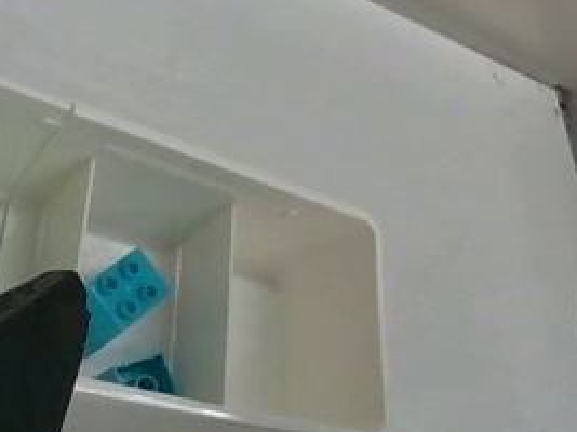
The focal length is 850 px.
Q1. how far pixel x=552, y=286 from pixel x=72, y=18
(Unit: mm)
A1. Close to 482 mm.

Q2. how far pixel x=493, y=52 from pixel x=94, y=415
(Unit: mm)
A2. Close to 619 mm.

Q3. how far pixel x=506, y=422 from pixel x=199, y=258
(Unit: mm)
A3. Close to 306 mm.

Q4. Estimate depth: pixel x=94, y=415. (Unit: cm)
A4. Looks like 40.7 cm.

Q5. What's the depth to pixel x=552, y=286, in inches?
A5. 30.5 in, roughly.

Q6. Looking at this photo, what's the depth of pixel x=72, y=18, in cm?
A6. Approximately 56.6 cm.

